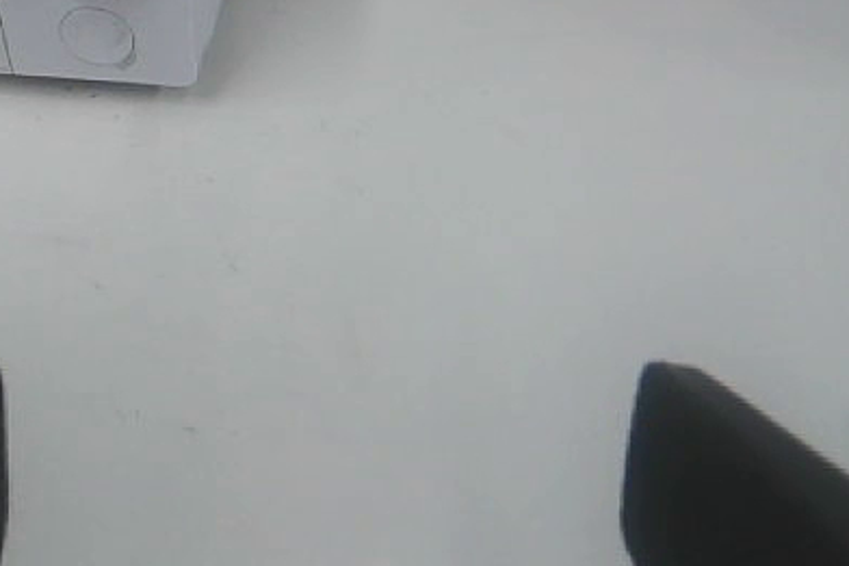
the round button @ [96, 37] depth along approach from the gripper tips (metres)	0.408
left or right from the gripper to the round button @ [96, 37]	left
